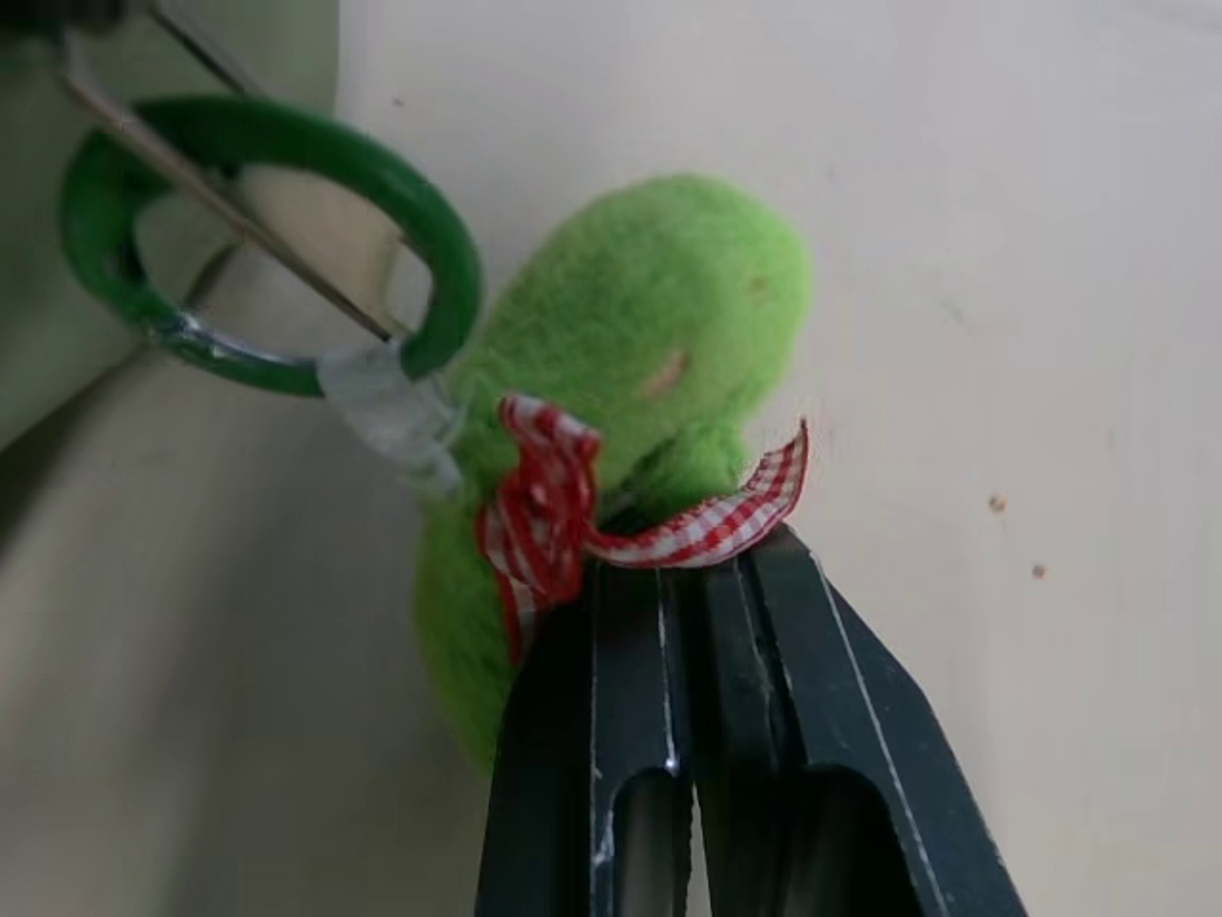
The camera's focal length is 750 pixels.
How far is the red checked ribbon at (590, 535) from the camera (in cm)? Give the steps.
Physical size ≈ 2.5 cm
Edges: (477, 525), (741, 550)
Size in pixels = √((741 - 477)² + (550 - 525)²) = 265 px
Depth = focal length · physical size / size in pixels = 750 · 2.5 / 265 = 7.1 cm
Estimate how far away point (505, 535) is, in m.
0.071
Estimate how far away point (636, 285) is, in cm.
8.2
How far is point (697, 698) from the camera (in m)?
0.066
